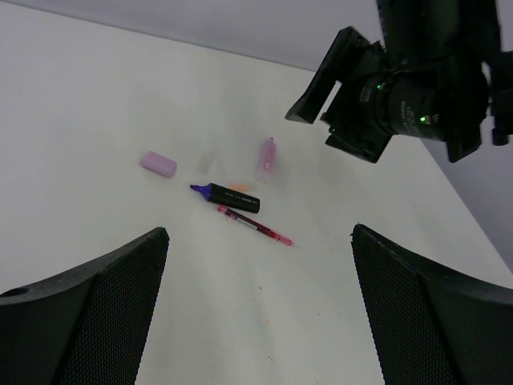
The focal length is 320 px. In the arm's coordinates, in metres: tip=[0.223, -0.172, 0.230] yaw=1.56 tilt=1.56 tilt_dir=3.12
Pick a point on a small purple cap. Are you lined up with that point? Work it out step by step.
Small purple cap: at (154, 162)
Going straight down, the gripper lands at: (166, 342)
Offset right in the image ≈ -0.057 m
Offset up in the image ≈ 0.207 m
Image right, in the arm's axes = (cos(yaw), sin(yaw)) = (cos(1.56), sin(1.56)) = (0.011, 1.000)
Image up, in the arm's axes = (-sin(yaw), cos(yaw)) = (-1.000, 0.011)
Move = offset right × image right + offset up × image up = -0.057 × (0.011, 1.000) + 0.207 × (-1.000, 0.011) = (-0.208, -0.055) m
Target = tip + move = (0.223, -0.172) + (-0.208, -0.055) = (0.015, -0.227) m
Distance to move = √((-0.208)² + (-0.055)²) = 0.215 m
Lined up (within 0.02 m)? 0.215 ≥ 0.02, so no
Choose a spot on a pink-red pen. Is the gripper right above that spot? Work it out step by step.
Pink-red pen: at (221, 208)
Going straight down, the gripper lands at: (166, 342)
Offset right in the image ≈ 0.040 m
Offset up in the image ≈ 0.167 m
Image right, in the arm's axes = (cos(yaw), sin(yaw)) = (cos(1.56), sin(1.56)) = (0.011, 1.000)
Image up, in the arm's axes = (-sin(yaw), cos(yaw)) = (-1.000, 0.011)
Move = offset right × image right + offset up × image up = 0.040 × (0.011, 1.000) + 0.167 × (-1.000, 0.011) = (-0.167, 0.042) m
Target = tip + move = (0.223, -0.172) + (-0.167, 0.042) = (0.056, -0.130) m
Distance to move = √((-0.167)² + 0.042²) = 0.172 m
Lined up (within 0.02 m)? 0.172 ≥ 0.02, so no
